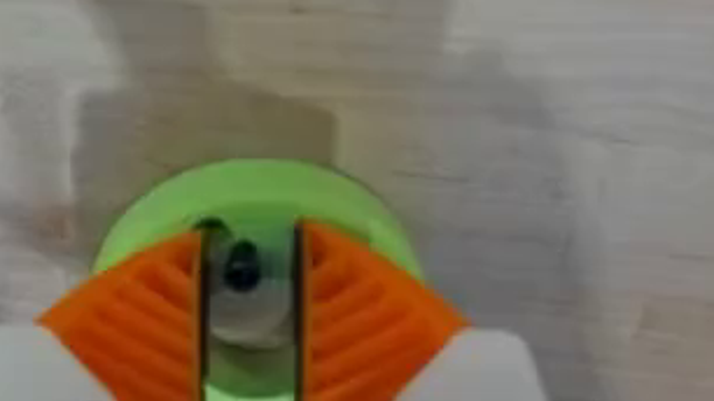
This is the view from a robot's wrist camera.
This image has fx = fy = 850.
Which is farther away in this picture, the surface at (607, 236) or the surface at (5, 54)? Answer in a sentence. I'd go with the surface at (607, 236).
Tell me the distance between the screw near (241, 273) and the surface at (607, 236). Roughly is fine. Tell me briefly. Approximately 10 centimeters.
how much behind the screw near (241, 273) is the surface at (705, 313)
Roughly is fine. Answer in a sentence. My estimate is 5 centimeters.
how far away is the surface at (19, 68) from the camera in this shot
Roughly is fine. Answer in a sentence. It's roughly 19 centimeters from the lens.
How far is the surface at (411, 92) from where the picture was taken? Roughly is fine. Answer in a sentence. It's about 21 centimeters away.
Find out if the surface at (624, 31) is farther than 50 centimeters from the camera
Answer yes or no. no
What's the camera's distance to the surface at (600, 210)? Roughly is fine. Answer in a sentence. It's about 23 centimeters away.
